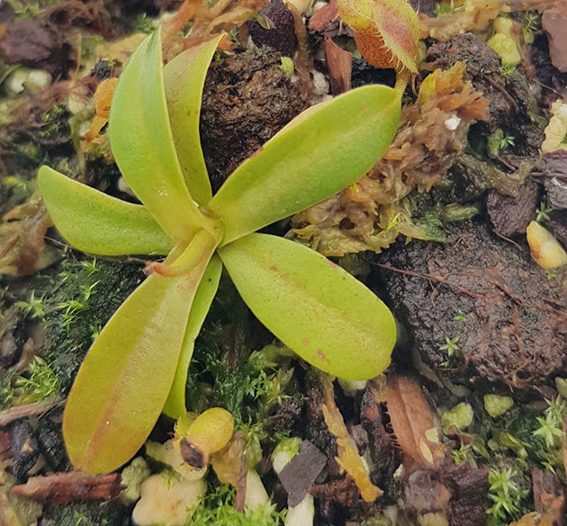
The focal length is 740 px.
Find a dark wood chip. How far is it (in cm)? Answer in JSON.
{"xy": [70, 487], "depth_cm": 10.0}
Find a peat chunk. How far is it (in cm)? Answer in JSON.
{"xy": [244, 110], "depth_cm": 10.2}
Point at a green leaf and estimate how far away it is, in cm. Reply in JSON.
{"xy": [131, 367], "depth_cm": 9.6}
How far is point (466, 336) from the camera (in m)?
0.105
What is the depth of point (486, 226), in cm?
11.2
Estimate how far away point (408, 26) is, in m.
0.103
